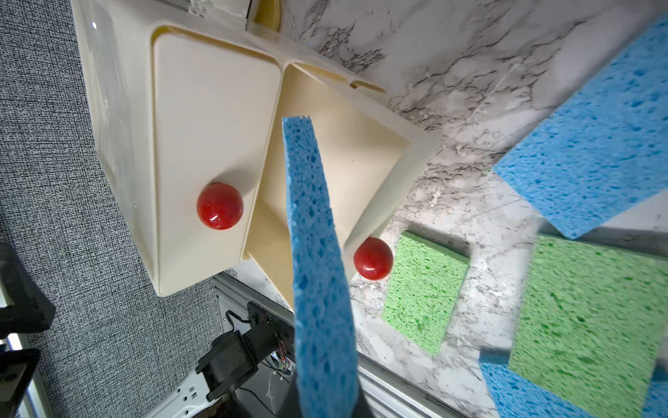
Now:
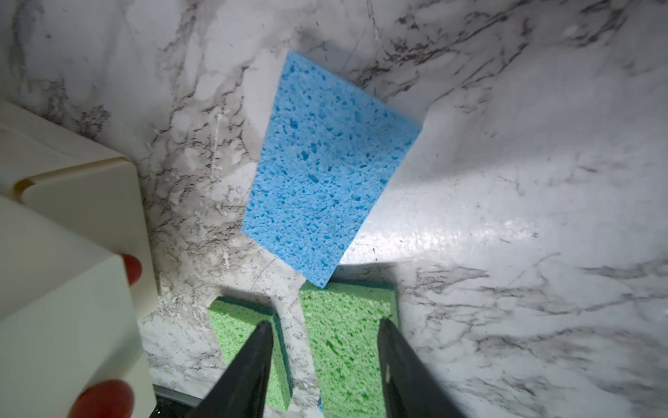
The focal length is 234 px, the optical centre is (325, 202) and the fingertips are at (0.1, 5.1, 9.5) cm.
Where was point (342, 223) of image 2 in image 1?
[650, 174]
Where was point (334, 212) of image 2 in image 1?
[644, 162]
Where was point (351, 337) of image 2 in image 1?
[594, 294]
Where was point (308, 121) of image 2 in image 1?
[660, 70]
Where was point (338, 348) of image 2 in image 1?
[566, 302]
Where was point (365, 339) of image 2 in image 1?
[619, 299]
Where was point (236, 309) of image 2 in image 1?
[430, 243]
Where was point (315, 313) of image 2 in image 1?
[549, 261]
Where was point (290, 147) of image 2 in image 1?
[619, 93]
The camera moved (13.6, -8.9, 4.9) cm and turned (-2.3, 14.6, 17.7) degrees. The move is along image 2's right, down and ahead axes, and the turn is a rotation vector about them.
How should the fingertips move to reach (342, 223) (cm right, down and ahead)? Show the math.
Same point in image 1: (650, 174)
Lens distortion: small
Without the rotation = (650, 174) rotated by (2.3, -14.6, -17.7) degrees = (504, 105)
Parallax in x = 504 - 342 = 162 px
Pixels from centre = 504 - 325 = 179 px
Depth = (focal length * move right - pixels from centre * move ahead) / parallax = (234 * 13.6 - 179 * 4.9) / 162 = (3182.4 - 877.1) / 162 = 2305.3 / 162 = 14.2 cm
Right of the camera ~ 1.0 cm
Down from the camera ~ 1.1 cm
From the fingertips = (right, down, depth) - fingertips = (1.0, 1.1, 14.2) - (0.1, 5.1, 9.5) = (0.9, -4.0, 4.7) cm
Between the fingers? no
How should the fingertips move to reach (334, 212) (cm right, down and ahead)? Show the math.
Same point in image 1: (644, 162)
Lens distortion: small
Without the rotation = (644, 162) rotated by (2.3, -14.6, -17.7) degrees = (498, 96)
Parallax in x = 498 - 334 = 164 px
Pixels from centre = 498 - 325 = 173 px
Depth = (focal length * move right - pixels from centre * move ahead) / parallax = (234 * 13.6 - 173 * 4.9) / 164 = (3182.4 - 847.7) / 164 = 2334.7 / 164 = 14.2 cm
Right of the camera = (x - centre x) * depth / focal length = (334 - 325) * 14.2 / 234 = 0.5 cm
Down from the camera = (y - centre y) * depth / focal length = (212 - 202) * 14.2 / 234 = 0.6 cm
From the fingertips = (right, down, depth) - fingertips = (0.5, 0.6, 14.2) - (0.1, 5.1, 9.5) = (0.4, -4.5, 4.7) cm
Between the fingers? no
